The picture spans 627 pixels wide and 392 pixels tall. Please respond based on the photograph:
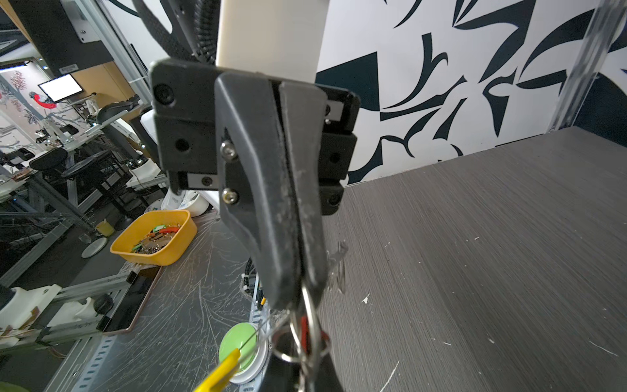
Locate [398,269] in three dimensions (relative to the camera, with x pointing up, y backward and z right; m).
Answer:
(-0.131, -0.428, 0.193)

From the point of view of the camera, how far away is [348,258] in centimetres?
47.5

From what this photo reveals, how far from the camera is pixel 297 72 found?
111 millimetres

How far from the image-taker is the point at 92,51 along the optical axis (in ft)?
1.781

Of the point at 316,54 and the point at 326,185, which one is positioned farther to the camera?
the point at 326,185

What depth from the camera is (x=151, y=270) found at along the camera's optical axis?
620 millimetres

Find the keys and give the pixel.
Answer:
[307,334]

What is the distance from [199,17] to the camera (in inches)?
5.26

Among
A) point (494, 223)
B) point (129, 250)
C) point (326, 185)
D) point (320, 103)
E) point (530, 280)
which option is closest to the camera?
point (320, 103)

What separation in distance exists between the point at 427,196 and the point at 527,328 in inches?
11.15

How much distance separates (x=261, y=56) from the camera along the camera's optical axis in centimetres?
10.4

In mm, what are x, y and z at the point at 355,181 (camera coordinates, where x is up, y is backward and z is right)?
(52, -730, 186)

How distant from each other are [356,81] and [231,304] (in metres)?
0.572

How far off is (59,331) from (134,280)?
0.180 metres

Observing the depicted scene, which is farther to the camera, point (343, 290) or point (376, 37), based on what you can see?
point (376, 37)

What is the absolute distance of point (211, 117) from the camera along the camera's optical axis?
0.097 metres

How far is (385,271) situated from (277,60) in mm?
422

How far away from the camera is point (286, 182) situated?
0.062m
